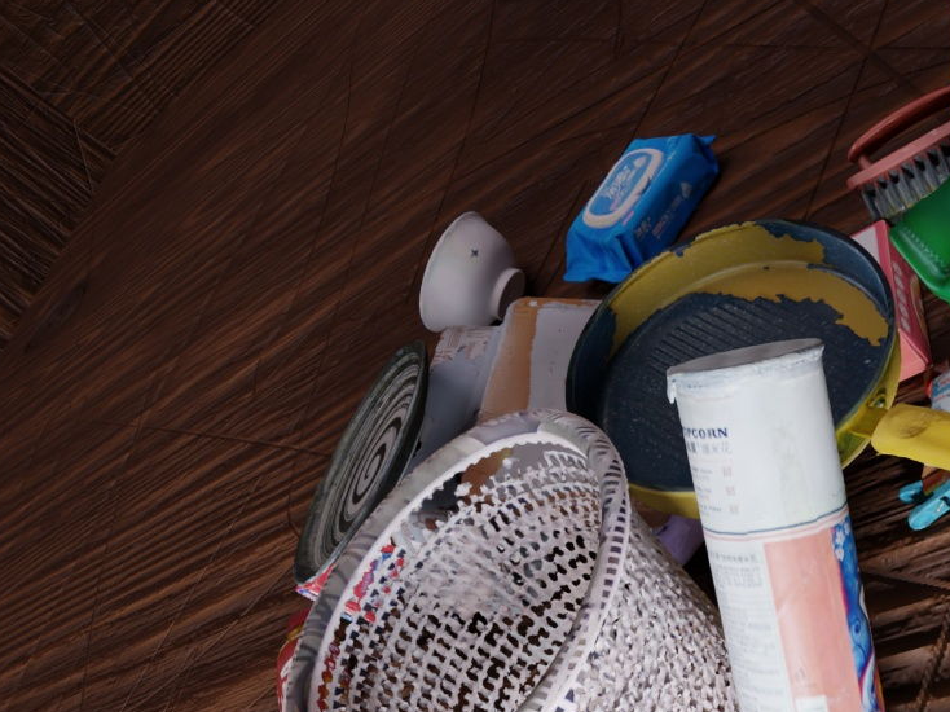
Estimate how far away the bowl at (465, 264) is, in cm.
110.5
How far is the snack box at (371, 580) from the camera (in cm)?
91.2
